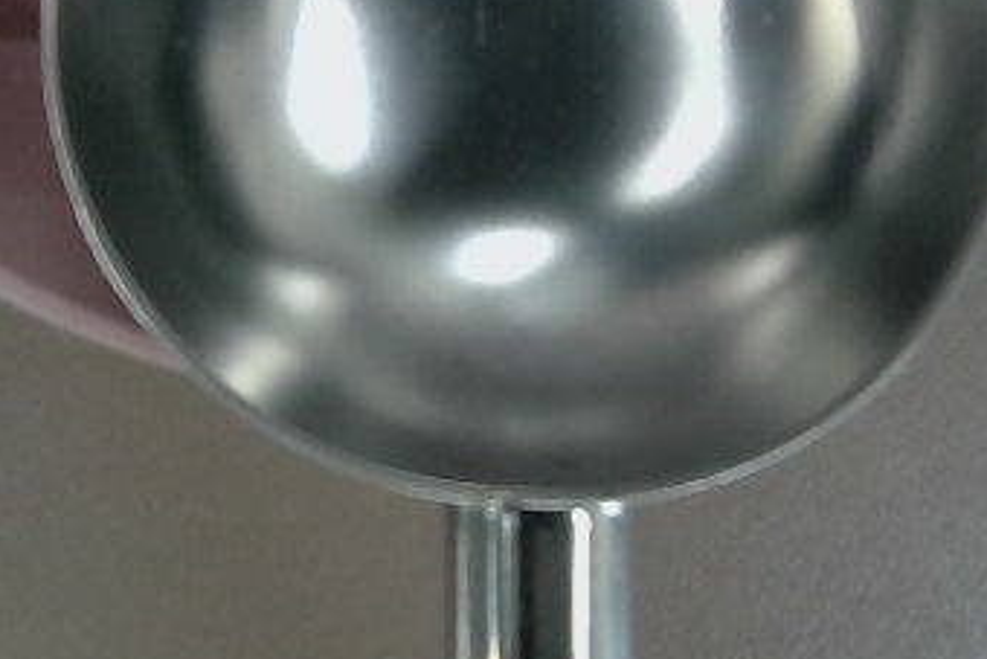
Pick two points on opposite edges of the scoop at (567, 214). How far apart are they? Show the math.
True size ~ 9.1 cm
Opposite edges: (79, 214), (985, 214)
Size in pixels = 985 - 79 = 906 px
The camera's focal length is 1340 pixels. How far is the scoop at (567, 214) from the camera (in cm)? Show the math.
Distance from the camera = focal length * true size / size in pixels = 1340 * 9.1 / 906 = 13.5 cm
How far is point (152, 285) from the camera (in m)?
0.130
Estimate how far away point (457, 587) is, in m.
0.116
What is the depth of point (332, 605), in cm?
29.2
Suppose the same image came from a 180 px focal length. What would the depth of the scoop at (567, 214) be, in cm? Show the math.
Distance from the camera = focal length * true size / size in pixels = 180 * 9.1 / 906 = 1.8 cm
